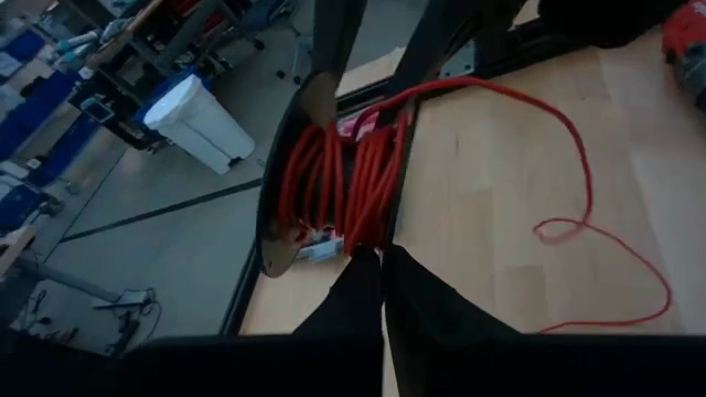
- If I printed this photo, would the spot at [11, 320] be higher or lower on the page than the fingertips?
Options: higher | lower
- lower
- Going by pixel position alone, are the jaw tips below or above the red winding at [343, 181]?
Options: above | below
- below
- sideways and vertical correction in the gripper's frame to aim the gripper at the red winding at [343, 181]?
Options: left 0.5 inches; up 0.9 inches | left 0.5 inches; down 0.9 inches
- left 0.5 inches; up 0.9 inches
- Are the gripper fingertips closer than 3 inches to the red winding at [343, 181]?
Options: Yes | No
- Yes
